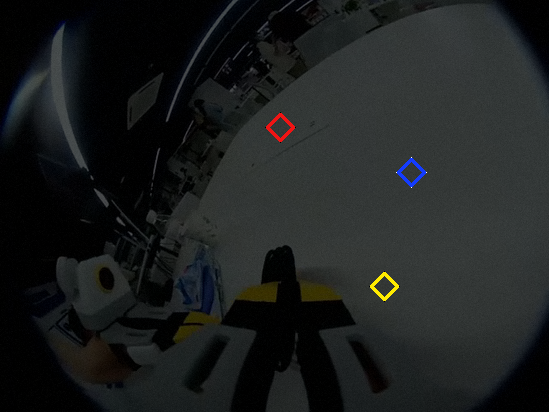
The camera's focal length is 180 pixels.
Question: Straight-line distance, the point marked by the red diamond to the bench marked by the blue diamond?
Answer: approx. 401 mm

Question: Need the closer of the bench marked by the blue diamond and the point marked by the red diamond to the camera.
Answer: the bench marked by the blue diamond

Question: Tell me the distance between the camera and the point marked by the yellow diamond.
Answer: approx. 106 mm

